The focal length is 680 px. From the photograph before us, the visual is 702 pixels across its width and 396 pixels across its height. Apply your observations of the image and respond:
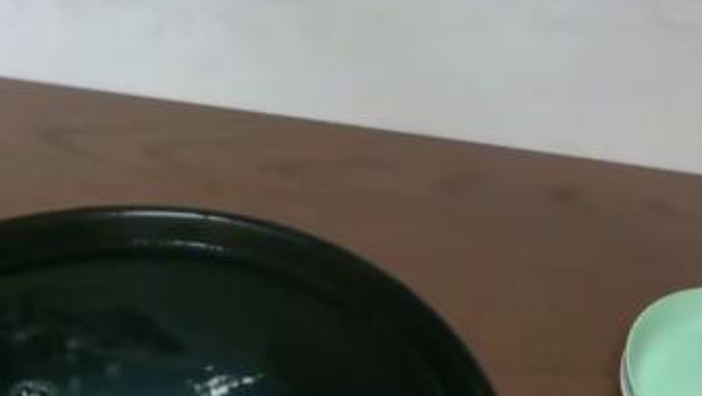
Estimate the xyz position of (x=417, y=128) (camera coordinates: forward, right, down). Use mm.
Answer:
(617, 61, -63)

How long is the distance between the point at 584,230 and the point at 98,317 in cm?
33.6

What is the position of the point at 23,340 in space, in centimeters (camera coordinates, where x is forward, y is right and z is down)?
(34.2, -16.6, 7.3)

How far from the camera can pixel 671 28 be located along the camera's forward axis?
0.550 meters

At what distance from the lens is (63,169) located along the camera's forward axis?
50.8 centimetres

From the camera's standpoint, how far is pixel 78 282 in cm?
38.6

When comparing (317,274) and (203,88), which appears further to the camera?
(203,88)

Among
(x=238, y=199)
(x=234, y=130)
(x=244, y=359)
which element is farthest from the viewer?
(x=234, y=130)

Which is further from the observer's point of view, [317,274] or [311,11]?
[311,11]

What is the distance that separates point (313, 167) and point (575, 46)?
242mm

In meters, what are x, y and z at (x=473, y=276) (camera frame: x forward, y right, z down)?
(0.433, 0.079, 0.051)

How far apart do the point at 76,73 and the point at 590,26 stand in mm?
466

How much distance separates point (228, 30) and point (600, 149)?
13.69 inches

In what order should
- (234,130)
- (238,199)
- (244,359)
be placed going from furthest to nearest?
(234,130)
(238,199)
(244,359)

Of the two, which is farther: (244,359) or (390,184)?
(390,184)

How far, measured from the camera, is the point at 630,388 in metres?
0.323

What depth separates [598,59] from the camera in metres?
0.569

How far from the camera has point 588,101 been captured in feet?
1.919

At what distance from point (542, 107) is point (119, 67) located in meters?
0.387

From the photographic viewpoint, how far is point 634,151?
600mm

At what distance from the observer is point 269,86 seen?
2.029ft

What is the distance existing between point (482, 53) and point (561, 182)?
0.421 feet

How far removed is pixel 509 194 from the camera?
0.534 metres
